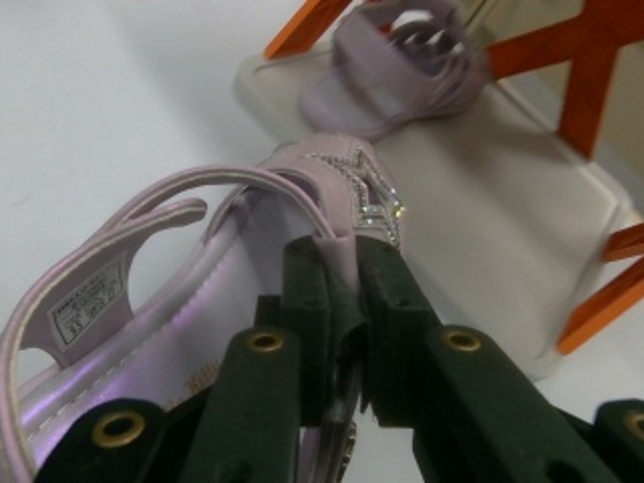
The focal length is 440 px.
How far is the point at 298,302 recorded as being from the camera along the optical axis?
77 mm

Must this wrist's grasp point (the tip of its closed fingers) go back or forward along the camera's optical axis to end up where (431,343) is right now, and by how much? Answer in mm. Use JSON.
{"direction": "back", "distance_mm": 42}

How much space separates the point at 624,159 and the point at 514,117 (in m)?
1.329

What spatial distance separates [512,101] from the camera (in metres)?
0.398

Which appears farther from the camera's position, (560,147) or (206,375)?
(560,147)

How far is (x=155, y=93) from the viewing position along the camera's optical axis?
0.751ft

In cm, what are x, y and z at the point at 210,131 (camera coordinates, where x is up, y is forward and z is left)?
(5.9, 23.1, 6.0)

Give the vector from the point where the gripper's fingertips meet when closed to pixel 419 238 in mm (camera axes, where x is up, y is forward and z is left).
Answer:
(8, 130, -51)

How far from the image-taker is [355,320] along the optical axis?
83 millimetres

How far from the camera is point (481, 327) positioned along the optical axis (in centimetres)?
22.3

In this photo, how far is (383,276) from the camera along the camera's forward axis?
0.290 ft

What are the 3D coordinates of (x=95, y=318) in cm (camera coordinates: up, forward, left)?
(-2.1, 11.2, 6.0)

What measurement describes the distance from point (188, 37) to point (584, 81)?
0.312 m

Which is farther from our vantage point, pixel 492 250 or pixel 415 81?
pixel 492 250

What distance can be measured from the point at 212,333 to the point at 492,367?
0.338 feet

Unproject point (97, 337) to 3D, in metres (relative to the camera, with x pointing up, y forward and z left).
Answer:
(-0.026, 0.117, 0.062)

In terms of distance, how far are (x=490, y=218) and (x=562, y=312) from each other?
69mm

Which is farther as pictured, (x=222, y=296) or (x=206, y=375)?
(x=222, y=296)

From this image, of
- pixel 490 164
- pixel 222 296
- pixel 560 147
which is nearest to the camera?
pixel 222 296

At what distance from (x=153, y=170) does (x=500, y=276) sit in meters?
0.195

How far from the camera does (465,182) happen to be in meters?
0.295

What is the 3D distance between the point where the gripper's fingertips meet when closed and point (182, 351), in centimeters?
5.9

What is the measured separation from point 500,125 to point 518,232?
0.117m

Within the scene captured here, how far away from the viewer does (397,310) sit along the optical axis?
0.251 feet

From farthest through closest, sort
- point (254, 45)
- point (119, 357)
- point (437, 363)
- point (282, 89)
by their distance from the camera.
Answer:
point (254, 45) → point (282, 89) → point (119, 357) → point (437, 363)

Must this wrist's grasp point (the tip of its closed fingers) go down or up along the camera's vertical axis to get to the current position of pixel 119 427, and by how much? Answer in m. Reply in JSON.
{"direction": "down", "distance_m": 0.018}

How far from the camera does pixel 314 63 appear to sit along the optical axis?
0.293 metres
